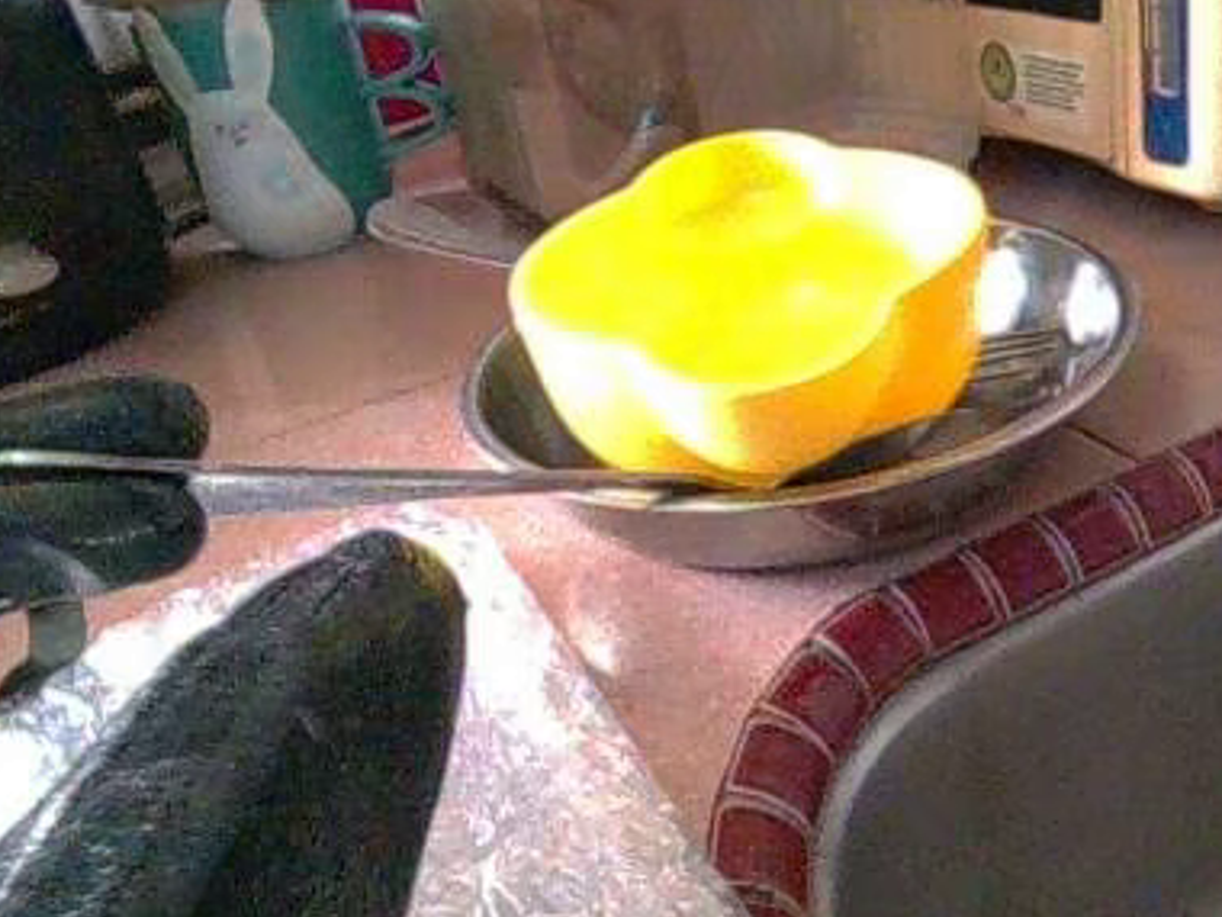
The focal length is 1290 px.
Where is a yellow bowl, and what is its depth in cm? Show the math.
Location: (744, 294)
Opposite edges: (548, 394), (984, 204)
Apparent size = √((984 - 548)² + (394 - 204)²) = 476 px
Physical size ≈ 10.4 cm
Distance = focal length × physical size / apparent size = 1290 × 10.4 / 476 = 28.2 cm
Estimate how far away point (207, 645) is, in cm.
7.7
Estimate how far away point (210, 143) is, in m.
0.487
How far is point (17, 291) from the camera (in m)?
0.427
